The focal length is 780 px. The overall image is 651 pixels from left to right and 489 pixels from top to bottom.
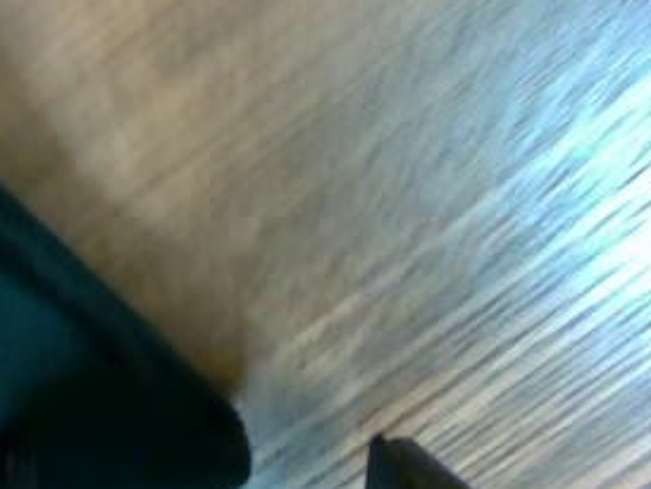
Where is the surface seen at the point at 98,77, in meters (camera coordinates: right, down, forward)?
(-0.026, -0.019, 0.086)

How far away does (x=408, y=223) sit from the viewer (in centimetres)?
9.9

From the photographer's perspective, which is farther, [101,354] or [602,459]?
[602,459]

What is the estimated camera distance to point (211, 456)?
101 millimetres

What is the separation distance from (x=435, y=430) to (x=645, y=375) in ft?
0.096

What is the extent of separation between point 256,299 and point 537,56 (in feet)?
0.148

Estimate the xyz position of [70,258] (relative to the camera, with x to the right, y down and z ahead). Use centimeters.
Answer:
(-3.1, 0.2, 9.1)

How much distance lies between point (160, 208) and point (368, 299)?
2.9 cm

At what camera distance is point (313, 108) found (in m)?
0.093

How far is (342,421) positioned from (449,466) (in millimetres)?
17

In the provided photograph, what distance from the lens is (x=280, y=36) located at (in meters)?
0.089

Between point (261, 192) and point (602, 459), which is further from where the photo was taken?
point (602, 459)

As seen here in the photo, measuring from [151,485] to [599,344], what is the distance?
0.062 metres

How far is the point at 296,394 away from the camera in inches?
4.04

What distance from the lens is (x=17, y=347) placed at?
0.302 feet

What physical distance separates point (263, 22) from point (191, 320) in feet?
0.123

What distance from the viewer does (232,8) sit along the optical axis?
0.286 ft

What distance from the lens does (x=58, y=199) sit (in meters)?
0.089

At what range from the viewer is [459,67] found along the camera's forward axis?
95 millimetres

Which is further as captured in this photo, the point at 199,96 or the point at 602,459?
the point at 602,459

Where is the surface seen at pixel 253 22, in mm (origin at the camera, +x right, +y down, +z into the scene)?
(-8, -26, 88)
